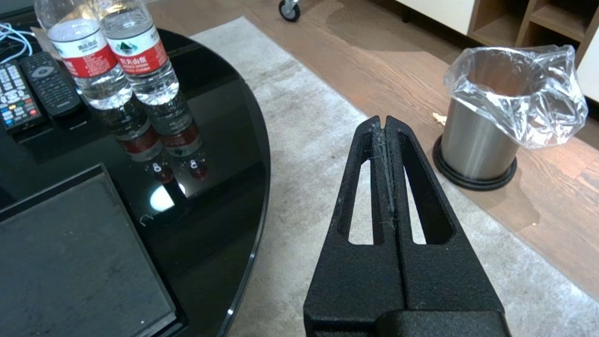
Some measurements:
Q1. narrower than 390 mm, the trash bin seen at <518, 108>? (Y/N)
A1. Y

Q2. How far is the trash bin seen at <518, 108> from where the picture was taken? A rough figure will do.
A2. 786 mm

